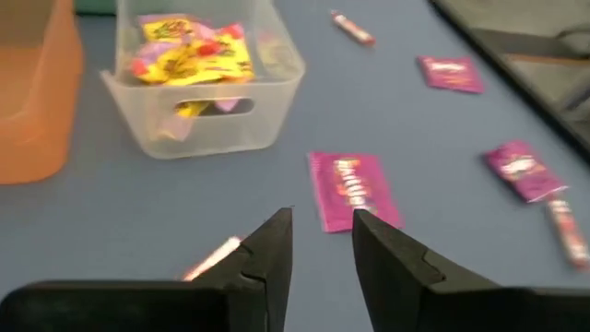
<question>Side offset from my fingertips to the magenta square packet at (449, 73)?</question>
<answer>8.2 inches to the right</answer>
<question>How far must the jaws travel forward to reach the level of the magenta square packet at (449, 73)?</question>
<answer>around 13.9 inches</answer>
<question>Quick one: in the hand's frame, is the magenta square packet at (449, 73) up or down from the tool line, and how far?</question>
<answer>1.3 inches up</answer>
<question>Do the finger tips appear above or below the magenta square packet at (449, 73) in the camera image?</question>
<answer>below</answer>
